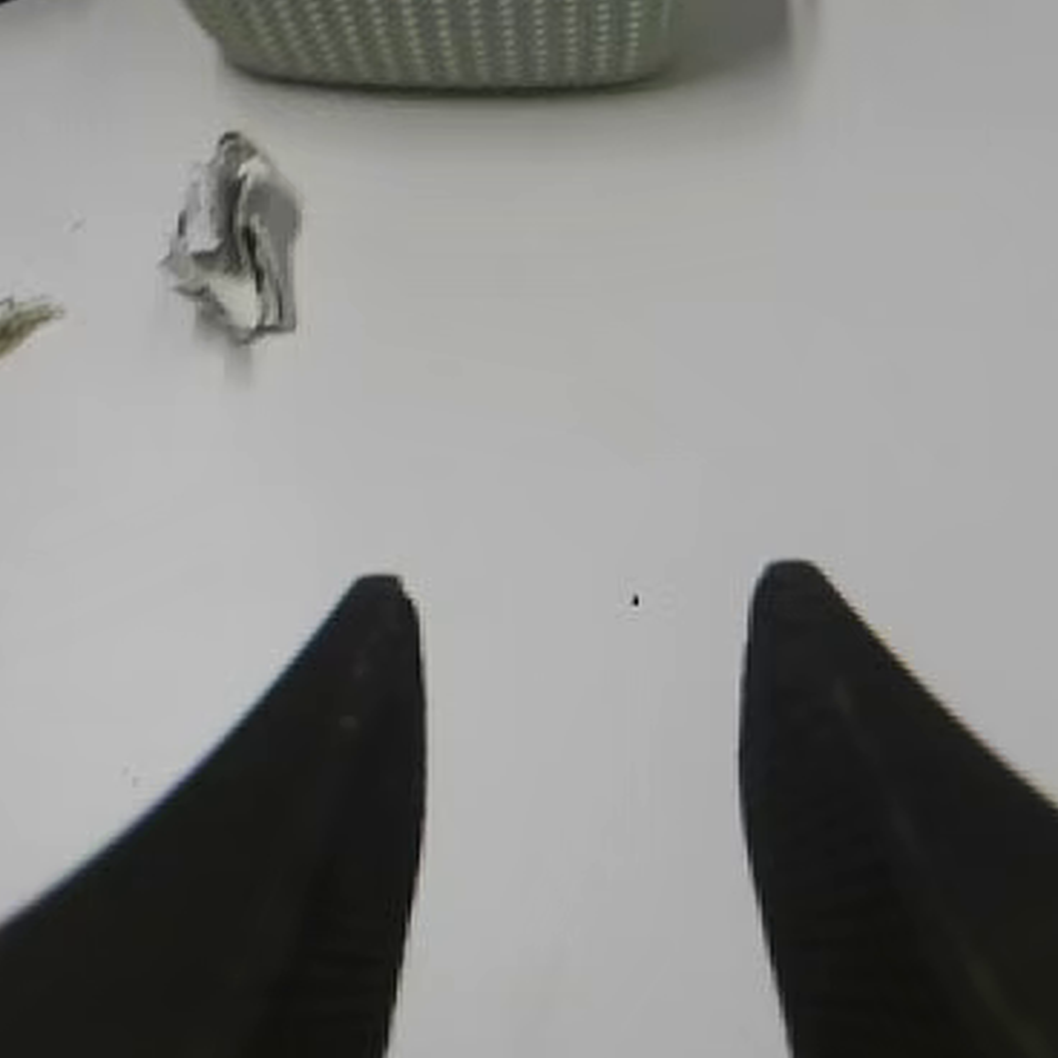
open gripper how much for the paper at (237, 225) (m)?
Around 0.036 meters, I'd say.

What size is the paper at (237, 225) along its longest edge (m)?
It's about 0.063 meters long.

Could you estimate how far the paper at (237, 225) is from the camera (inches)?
That's 17.2 inches.

